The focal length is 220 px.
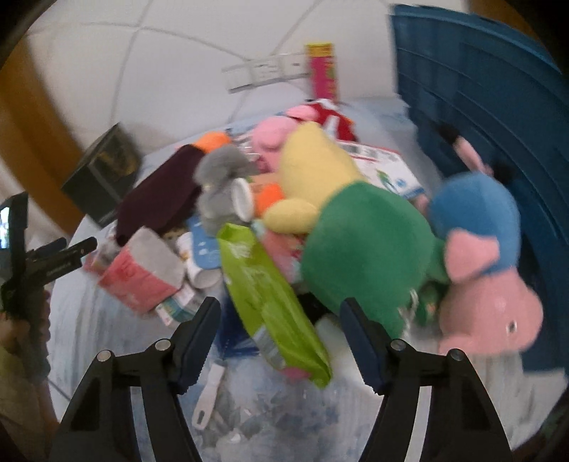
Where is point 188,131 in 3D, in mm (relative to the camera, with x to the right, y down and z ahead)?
(-302, -368, 613)

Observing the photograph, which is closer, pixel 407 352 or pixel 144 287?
pixel 407 352

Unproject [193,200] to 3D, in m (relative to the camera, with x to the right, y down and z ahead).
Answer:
(-0.119, -0.058, 0.283)

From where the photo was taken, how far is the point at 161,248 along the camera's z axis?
9.76 inches

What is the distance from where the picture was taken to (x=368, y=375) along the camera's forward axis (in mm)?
65

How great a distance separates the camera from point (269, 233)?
8.55 inches

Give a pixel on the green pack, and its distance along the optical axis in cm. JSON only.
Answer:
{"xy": [270, 301], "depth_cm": 15.7}

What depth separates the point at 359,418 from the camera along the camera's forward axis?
0.165 metres

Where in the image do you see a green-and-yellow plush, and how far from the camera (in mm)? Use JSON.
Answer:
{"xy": [356, 231], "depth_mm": 144}

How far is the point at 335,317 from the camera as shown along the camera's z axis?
201mm

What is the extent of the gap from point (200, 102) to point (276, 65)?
10.03 inches

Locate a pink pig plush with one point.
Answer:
(480, 266)

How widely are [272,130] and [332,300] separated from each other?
234 millimetres

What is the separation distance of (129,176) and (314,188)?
1.918ft

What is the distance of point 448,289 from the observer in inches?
6.71

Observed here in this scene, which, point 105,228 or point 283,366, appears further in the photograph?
point 105,228

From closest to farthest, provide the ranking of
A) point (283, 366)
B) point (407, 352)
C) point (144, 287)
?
point (407, 352) < point (283, 366) < point (144, 287)

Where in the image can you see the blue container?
(498, 107)

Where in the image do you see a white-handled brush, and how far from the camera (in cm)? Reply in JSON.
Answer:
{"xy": [209, 394], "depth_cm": 20.0}

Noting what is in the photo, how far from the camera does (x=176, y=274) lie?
251mm

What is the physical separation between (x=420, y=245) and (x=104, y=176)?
0.606m

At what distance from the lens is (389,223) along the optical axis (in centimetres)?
14.1
